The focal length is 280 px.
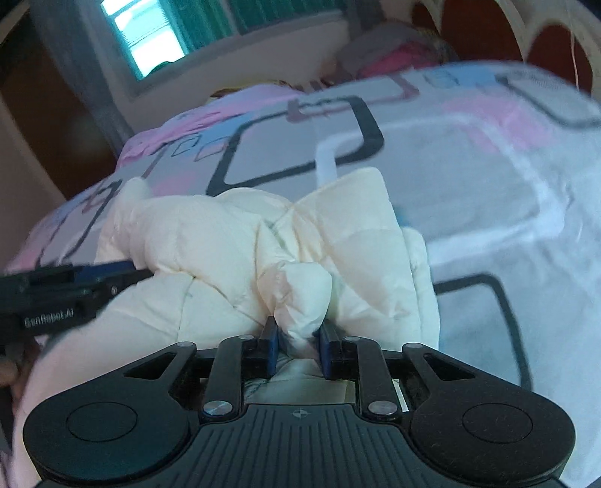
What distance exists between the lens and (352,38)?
4.322ft

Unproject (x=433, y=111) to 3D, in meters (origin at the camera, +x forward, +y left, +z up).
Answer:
(0.355, -0.198, 0.234)

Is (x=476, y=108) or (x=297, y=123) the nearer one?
(x=476, y=108)

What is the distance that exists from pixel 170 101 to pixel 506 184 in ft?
6.624

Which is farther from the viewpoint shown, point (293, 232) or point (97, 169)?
point (97, 169)

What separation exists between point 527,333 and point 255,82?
6.036 feet

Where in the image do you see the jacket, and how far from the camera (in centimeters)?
[301,289], 12.5 centimeters

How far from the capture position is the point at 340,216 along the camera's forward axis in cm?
15.7

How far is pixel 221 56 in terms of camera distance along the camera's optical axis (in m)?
1.392

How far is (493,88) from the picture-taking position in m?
0.369

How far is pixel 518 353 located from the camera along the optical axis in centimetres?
13.7

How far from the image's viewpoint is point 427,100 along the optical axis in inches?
15.10

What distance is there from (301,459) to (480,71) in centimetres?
72.9

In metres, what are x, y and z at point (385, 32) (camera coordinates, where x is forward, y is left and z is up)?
(1.039, -0.413, 1.190)

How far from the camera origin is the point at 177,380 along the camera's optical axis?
67 mm

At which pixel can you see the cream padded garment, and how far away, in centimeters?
[301,244], 15.5 centimeters

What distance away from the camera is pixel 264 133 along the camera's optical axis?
45.3 cm

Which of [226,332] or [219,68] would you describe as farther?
[219,68]

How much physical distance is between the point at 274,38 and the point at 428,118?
5.254ft
